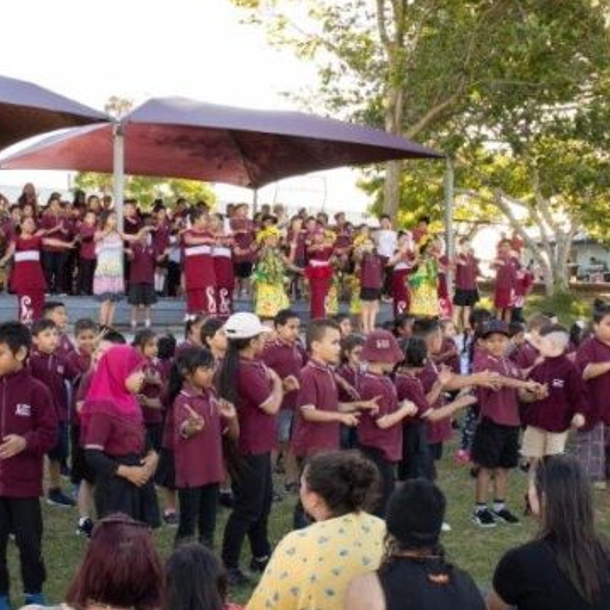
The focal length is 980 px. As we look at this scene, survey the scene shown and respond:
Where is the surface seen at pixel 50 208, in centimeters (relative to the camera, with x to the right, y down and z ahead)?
(-426, -162, 1625)

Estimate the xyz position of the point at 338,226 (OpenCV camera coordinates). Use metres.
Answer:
(0.62, -1.45, 18.58)

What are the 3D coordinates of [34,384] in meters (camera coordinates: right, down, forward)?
(-1.63, 0.48, 5.80)

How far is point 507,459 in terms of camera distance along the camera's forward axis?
8.61 meters

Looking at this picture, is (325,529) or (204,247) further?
(204,247)

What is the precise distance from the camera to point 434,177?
3138 centimetres

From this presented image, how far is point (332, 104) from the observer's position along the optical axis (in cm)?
2266

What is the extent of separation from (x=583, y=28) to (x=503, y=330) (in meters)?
13.9

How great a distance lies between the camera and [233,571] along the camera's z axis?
21.5 ft

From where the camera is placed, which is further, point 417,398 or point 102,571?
point 417,398

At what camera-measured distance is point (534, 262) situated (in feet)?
168

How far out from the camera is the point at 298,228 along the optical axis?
59.3 feet

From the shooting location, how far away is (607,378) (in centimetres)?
895

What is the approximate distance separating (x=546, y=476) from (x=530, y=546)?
0.34m

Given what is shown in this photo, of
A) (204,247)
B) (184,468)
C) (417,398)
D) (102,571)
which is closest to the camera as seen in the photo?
(102,571)

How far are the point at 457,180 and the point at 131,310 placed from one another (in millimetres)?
17983

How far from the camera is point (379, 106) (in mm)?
21994

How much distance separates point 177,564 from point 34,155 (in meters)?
13.6

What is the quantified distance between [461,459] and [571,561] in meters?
6.47

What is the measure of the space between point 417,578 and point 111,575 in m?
1.31

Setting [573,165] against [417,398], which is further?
[573,165]

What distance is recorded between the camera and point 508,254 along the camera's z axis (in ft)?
70.6

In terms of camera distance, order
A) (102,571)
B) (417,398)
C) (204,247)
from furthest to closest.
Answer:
(204,247) → (417,398) → (102,571)
